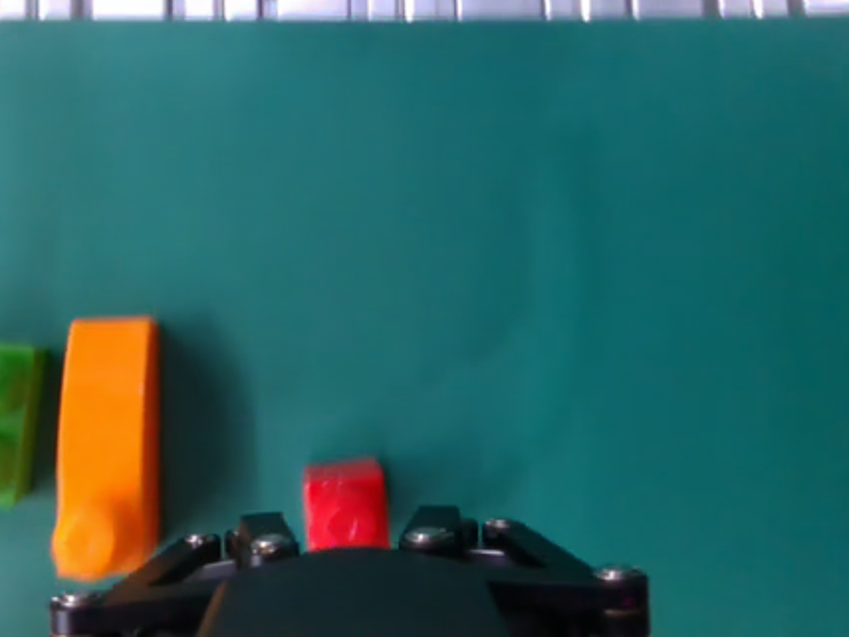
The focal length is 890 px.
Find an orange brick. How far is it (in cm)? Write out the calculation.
Location: (106, 455)
Endpoints: (105, 320), (105, 576)
Span in pixels = 576 - 320 = 256 px
Physical span ≈ 9.8 cm
Depth = focal length · physical span / span in pixels = 890 · 9.8 / 256 = 34.1 cm
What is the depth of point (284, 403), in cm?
38.6
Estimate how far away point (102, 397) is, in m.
0.348
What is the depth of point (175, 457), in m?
0.382
